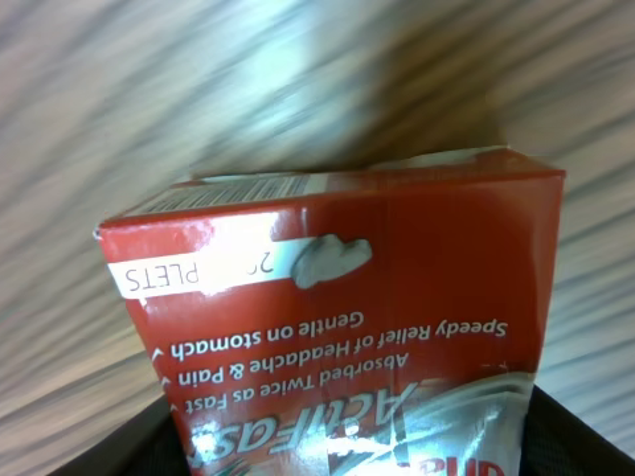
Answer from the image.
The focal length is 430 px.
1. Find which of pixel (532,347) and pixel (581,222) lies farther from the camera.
pixel (581,222)
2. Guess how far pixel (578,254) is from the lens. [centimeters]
9.2
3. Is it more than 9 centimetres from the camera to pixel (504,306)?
no
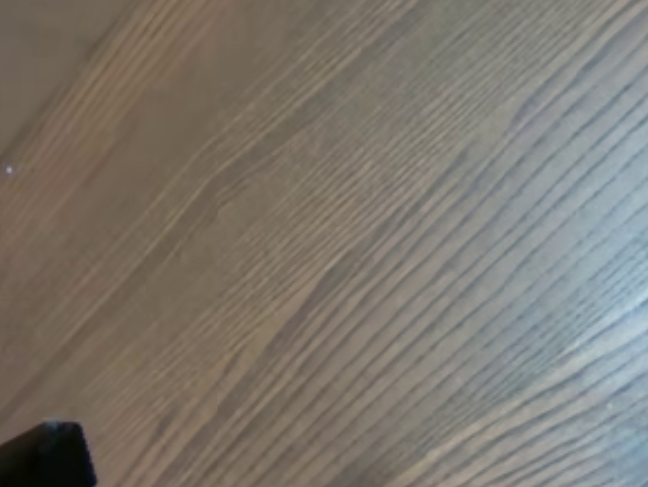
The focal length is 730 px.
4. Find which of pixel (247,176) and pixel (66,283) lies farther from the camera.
pixel (66,283)
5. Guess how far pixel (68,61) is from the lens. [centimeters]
55.5
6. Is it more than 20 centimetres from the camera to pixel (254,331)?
yes
